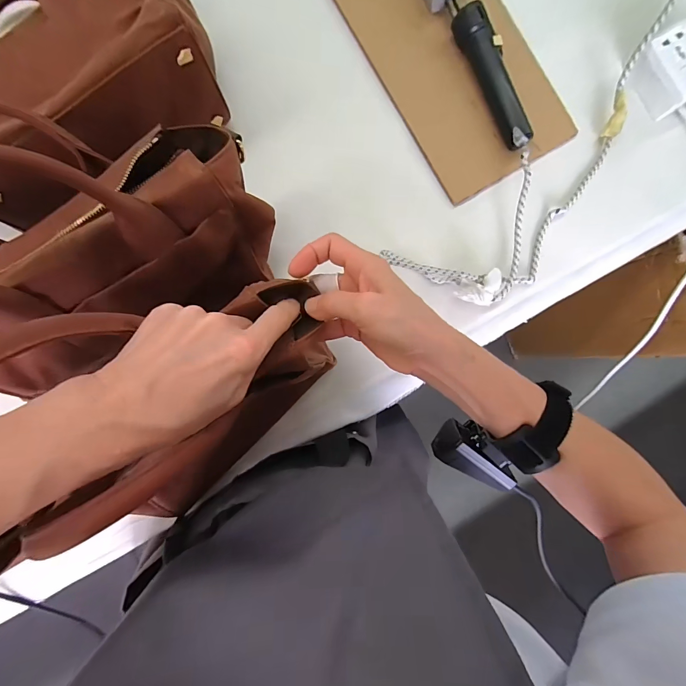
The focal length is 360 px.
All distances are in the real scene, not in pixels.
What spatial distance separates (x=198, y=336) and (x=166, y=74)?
27.3cm

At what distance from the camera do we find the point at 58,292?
273 millimetres

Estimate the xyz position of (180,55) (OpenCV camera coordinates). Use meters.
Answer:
(-0.141, -0.251, 0.317)

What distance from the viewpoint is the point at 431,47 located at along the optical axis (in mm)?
424

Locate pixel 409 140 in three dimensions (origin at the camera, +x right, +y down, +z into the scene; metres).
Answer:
(0.081, -0.244, 0.424)

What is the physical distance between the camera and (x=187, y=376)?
7.57 inches

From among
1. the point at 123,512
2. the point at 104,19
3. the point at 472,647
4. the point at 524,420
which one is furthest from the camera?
the point at 104,19

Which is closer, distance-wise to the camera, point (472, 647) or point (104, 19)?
point (472, 647)

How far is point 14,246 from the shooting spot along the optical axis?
11.72 inches

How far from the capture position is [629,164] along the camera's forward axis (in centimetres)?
43.8

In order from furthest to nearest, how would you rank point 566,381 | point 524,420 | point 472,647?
point 566,381, point 524,420, point 472,647

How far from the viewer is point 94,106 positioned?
304 millimetres

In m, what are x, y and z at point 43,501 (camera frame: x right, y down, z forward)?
(-0.129, 0.068, 0.163)

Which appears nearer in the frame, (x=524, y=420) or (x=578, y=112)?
(x=524, y=420)

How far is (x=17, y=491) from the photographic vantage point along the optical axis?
0.155 metres

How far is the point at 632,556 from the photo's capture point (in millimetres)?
229

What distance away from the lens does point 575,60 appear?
0.463m

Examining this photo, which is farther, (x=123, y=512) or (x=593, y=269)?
(x=593, y=269)

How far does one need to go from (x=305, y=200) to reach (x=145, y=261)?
0.633 feet

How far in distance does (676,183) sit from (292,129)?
0.481 metres

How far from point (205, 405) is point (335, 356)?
217mm

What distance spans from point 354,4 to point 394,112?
0.445 ft

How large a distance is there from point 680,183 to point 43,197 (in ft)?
2.310
